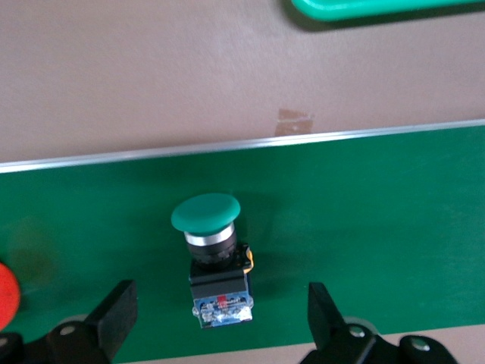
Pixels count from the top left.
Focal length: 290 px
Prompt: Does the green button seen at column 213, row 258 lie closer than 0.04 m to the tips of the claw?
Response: Yes

